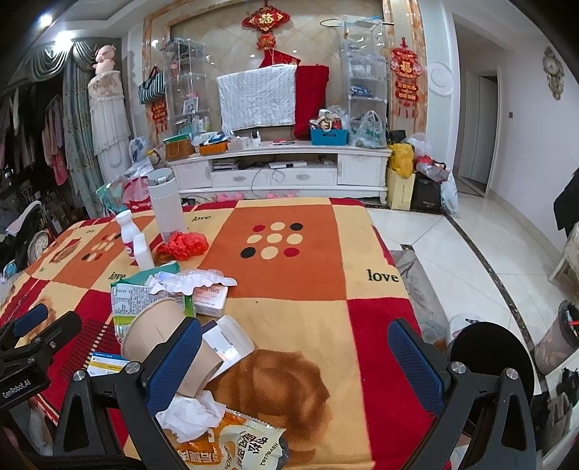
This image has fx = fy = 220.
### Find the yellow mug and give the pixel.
I can't tell, because I don't see any yellow mug.

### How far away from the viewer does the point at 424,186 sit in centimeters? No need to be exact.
It's roughly 156cm from the lens.

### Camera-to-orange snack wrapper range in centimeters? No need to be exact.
Roughly 12cm from the viewpoint.

